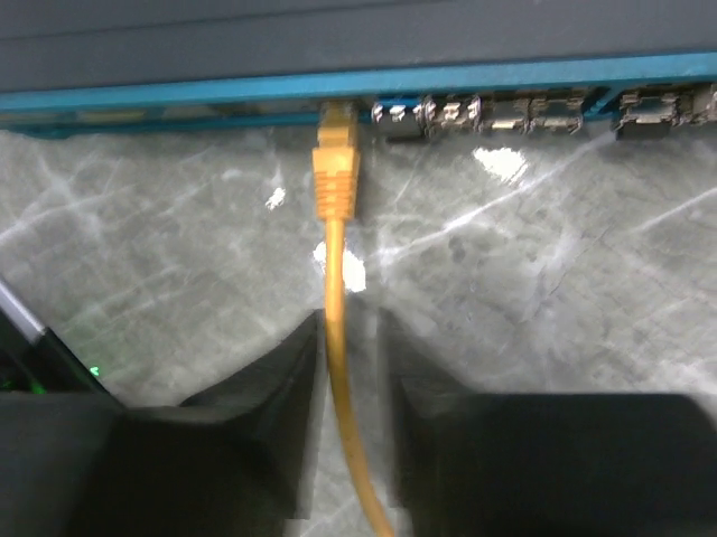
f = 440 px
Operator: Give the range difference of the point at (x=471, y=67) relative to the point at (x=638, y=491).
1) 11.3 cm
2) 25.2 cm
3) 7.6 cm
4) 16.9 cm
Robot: 3) 7.6 cm
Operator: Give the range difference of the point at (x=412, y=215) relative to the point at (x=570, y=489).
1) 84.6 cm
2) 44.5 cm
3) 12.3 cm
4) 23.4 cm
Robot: 3) 12.3 cm
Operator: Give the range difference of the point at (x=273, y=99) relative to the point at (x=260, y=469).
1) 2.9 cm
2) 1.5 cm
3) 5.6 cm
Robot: 3) 5.6 cm
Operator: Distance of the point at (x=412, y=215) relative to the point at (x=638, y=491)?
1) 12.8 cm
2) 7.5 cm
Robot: 1) 12.8 cm
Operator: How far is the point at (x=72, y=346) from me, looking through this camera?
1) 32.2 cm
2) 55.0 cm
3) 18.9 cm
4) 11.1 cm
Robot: 3) 18.9 cm
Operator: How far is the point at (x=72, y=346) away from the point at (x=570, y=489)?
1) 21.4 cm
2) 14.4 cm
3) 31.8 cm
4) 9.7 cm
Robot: 1) 21.4 cm
